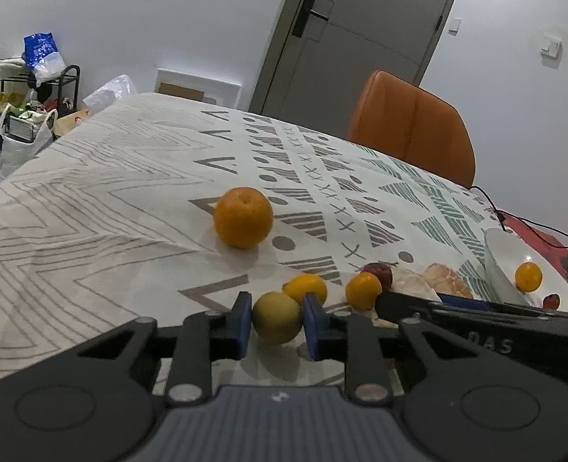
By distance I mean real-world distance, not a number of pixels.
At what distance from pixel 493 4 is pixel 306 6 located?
98.4cm

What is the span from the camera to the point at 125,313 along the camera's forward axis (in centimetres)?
14.5

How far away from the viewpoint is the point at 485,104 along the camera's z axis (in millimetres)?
1134

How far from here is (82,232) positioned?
0.174 metres

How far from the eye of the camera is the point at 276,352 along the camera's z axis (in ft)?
0.529

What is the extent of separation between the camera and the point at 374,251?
0.911 ft

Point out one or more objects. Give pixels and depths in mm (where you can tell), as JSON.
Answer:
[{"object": "tabletop", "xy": [112, 204], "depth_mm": 206}, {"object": "white plate", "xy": [500, 264]}, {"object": "yellow-green fruit", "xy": [277, 317], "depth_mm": 129}]

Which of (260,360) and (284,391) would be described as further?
(260,360)

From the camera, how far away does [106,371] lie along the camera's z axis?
0.060 metres

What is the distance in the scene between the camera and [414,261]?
284 millimetres

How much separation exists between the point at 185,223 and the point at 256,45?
1.538m

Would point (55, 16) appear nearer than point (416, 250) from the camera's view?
No

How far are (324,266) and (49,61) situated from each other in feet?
5.815

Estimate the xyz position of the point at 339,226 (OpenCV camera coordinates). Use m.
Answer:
(0.049, -0.004, 0.281)

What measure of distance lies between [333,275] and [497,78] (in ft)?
4.631

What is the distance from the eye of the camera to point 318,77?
156.7cm

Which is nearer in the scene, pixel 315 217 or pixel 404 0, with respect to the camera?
pixel 315 217

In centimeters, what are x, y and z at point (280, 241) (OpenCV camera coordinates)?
(-0.3, 0.8, 24.5)
